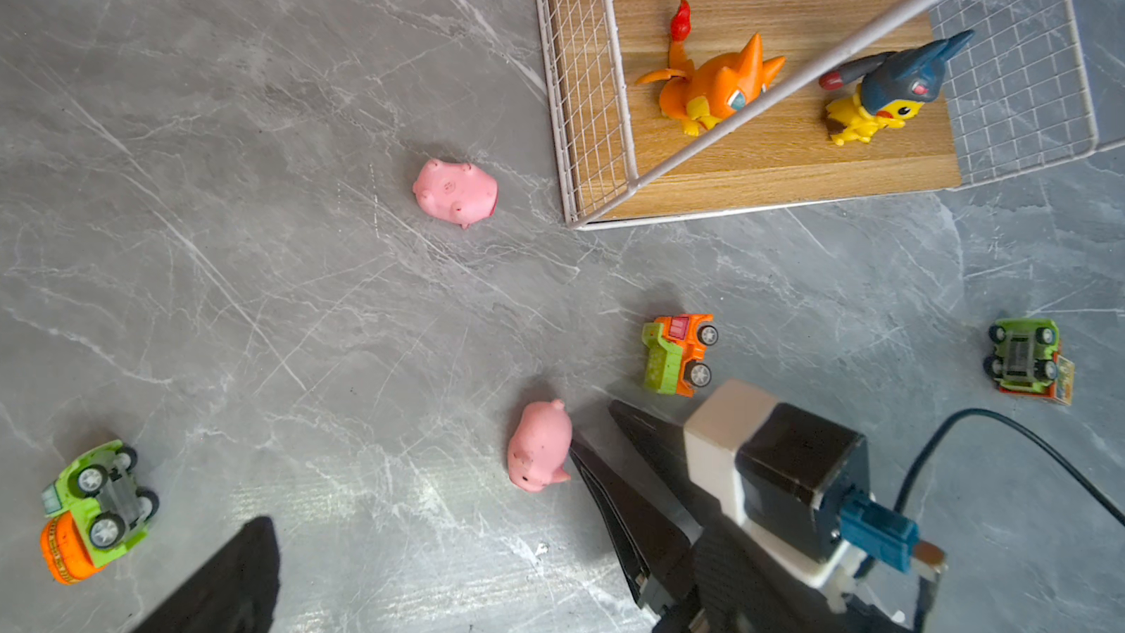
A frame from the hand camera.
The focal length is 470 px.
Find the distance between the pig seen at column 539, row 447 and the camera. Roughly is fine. About 25 cm.
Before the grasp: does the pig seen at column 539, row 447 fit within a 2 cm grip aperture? No.
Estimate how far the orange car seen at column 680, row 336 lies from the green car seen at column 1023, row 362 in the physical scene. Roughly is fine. It comes to 26 cm.
